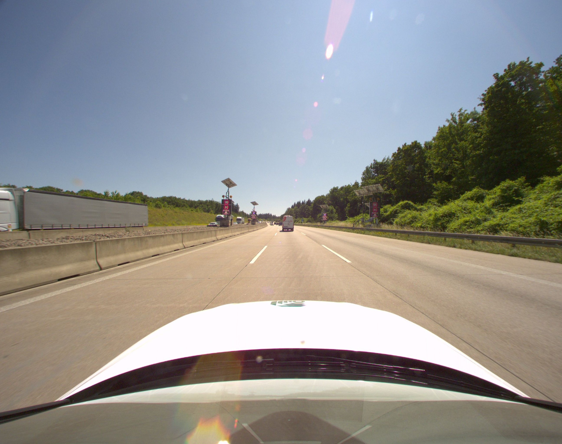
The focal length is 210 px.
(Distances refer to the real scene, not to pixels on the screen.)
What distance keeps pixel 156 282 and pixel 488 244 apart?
46.9ft

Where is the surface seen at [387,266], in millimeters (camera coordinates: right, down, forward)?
(3395, 1512, 6960)

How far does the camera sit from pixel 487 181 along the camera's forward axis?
80.8 ft

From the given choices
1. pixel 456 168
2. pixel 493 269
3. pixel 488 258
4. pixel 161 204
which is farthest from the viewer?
pixel 161 204

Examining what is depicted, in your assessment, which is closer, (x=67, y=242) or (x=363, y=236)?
(x=67, y=242)

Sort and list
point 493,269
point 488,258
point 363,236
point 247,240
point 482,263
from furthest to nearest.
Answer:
point 363,236
point 247,240
point 488,258
point 482,263
point 493,269

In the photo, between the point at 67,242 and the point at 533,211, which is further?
the point at 533,211

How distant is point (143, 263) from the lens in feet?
27.6

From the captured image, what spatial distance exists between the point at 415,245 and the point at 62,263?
16.0m

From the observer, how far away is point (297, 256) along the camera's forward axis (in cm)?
947

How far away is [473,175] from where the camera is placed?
1290 inches

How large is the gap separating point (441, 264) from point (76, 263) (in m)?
11.9

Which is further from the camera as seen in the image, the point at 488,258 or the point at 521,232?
the point at 521,232

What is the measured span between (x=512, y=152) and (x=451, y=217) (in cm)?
1275

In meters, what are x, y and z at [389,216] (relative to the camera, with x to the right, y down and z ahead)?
(15.00, -0.67, 30.08)

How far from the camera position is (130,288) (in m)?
5.14

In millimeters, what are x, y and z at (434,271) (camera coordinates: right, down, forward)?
(4432, 1480, 6233)

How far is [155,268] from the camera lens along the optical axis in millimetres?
7477

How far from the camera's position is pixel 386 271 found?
20.9ft

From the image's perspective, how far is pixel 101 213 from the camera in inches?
843

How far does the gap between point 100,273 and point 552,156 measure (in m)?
37.0

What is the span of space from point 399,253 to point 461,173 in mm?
34423

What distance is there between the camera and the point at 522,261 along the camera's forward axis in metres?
7.38
